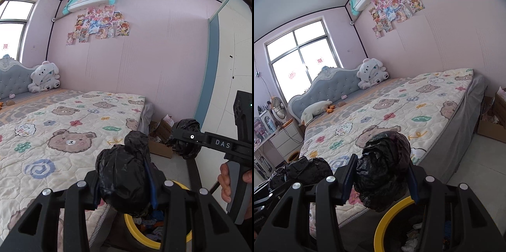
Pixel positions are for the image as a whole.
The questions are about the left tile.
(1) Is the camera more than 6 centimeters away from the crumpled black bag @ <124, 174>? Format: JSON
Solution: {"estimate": true}
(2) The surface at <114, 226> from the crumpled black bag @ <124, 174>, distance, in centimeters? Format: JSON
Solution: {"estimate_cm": 53.2}
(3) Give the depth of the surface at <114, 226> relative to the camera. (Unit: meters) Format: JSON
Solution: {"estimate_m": 0.400}
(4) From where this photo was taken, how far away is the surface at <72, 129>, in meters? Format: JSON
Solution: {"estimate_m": 0.609}
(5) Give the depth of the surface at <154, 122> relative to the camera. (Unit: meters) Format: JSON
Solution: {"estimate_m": 1.740}
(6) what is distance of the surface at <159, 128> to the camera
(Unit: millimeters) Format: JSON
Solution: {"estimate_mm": 1531}
